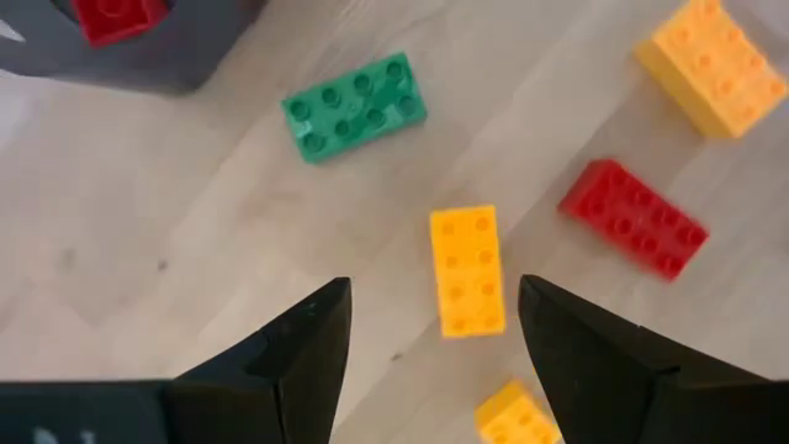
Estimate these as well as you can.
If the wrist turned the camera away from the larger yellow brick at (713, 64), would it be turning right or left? left
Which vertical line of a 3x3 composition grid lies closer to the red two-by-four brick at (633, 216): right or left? right
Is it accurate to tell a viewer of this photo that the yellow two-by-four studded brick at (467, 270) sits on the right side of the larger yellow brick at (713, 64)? no
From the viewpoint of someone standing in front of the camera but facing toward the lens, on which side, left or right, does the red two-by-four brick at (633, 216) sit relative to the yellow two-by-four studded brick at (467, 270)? left
